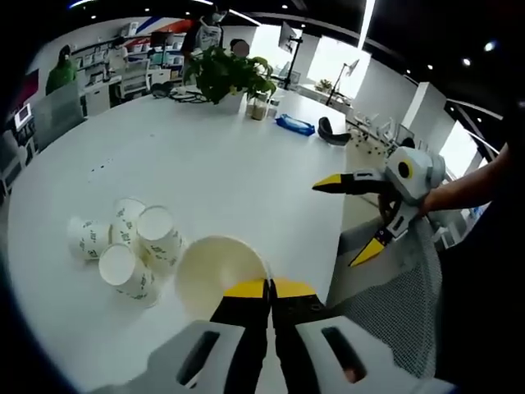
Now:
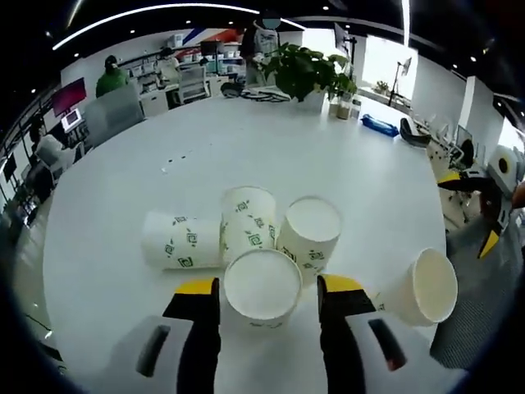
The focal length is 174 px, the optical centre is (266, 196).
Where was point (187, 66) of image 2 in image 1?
[135, 56]
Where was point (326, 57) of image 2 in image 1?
[247, 60]
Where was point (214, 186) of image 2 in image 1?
[119, 193]
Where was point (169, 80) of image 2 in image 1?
[115, 71]
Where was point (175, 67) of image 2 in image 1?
[123, 57]
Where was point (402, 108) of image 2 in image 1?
[341, 106]
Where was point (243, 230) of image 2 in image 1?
[119, 230]
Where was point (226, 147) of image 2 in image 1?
[136, 155]
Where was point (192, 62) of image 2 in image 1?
[140, 53]
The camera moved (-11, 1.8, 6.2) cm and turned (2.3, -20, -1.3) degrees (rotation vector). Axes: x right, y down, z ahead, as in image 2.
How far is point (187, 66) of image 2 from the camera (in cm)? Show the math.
Same point in image 1: (135, 56)
Lens distortion: too large to triangulate
Estimated depth ≈ 340.2 cm
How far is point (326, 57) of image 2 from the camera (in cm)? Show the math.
Same point in image 1: (247, 60)
Lens distortion: too large to triangulate
Estimated depth ≈ 50.1 cm
